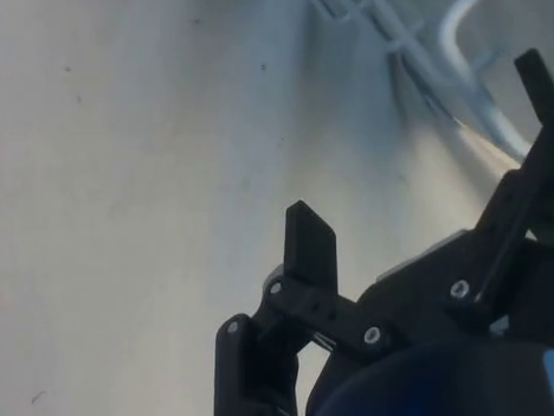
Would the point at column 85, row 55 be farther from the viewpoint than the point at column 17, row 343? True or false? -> false
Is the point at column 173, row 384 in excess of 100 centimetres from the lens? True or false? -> false
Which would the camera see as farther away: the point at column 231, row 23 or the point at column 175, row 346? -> the point at column 175, row 346
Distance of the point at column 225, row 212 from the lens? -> 55.4 centimetres
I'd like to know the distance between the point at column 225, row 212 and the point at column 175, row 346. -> 12.7 centimetres
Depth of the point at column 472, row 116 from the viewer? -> 53.5 centimetres
